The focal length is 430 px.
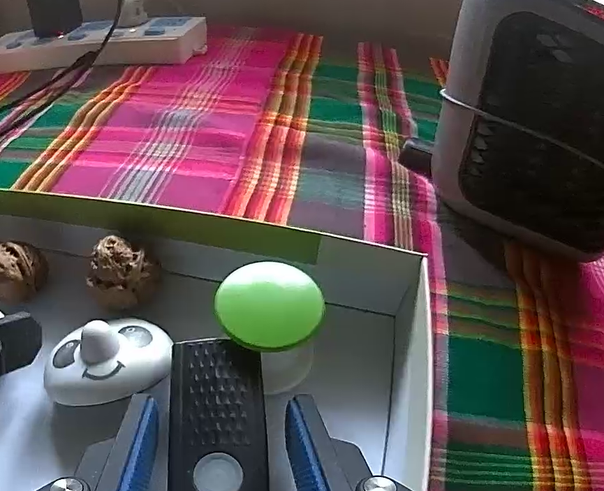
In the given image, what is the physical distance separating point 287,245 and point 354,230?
60mm

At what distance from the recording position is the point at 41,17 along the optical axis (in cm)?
32.9

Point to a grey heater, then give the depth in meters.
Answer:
(556, 117), 0.159 meters

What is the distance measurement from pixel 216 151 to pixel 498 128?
0.493ft

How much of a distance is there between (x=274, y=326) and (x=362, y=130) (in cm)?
18.8

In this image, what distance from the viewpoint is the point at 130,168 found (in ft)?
0.725

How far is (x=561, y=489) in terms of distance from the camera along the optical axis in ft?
0.396

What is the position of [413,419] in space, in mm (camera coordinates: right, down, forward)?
(33, 47, 111)

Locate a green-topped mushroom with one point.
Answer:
[268,306]

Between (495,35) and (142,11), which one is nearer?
(495,35)

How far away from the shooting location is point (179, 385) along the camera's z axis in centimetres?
11.3

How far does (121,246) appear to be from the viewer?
0.140 m

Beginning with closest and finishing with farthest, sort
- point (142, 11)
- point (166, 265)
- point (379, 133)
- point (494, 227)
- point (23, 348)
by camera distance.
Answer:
point (23, 348) → point (166, 265) → point (494, 227) → point (379, 133) → point (142, 11)

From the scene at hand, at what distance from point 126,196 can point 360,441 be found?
158 mm

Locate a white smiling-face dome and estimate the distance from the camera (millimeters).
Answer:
(109, 362), 115 millimeters

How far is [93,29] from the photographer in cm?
35.2

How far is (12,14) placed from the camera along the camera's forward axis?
428 millimetres

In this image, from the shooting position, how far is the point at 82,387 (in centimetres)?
11.0

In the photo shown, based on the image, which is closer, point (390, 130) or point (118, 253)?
point (118, 253)

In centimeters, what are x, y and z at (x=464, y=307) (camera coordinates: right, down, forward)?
(7.2, 2.5, 17.7)
